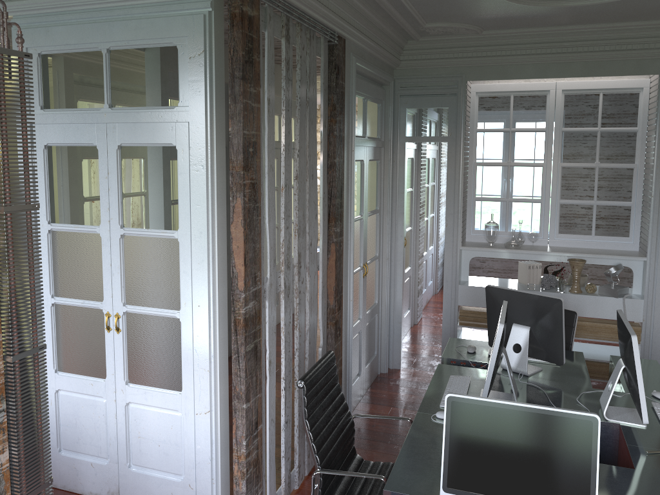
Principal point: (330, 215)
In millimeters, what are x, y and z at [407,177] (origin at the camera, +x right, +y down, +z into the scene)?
(837, -413, 6200)

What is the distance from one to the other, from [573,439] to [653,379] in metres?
1.88

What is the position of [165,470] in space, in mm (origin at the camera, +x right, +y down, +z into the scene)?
(-918, 1419, 3181)

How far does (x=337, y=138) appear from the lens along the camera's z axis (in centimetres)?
372

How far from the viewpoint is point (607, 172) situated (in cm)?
497

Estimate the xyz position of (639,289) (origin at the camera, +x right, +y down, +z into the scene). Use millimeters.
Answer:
(2621, 622, 4830)

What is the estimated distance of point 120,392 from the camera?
10.5ft

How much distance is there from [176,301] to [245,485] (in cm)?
99

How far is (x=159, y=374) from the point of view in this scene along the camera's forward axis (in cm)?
313

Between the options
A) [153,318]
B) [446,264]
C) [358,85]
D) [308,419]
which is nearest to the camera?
[308,419]

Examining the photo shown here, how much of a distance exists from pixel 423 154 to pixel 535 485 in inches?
202

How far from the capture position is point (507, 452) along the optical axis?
187 centimetres

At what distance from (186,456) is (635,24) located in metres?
4.19

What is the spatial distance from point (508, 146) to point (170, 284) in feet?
11.3

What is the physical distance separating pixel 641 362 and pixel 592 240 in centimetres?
167

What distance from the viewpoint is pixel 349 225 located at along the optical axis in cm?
404

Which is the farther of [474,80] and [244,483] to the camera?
[474,80]

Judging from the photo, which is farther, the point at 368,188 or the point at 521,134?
the point at 521,134

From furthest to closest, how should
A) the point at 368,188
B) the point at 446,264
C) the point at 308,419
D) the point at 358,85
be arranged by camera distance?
the point at 446,264
the point at 368,188
the point at 358,85
the point at 308,419

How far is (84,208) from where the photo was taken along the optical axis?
3.19m

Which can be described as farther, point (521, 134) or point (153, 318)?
point (521, 134)

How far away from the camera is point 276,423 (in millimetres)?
4308

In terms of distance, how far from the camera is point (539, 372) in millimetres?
3418
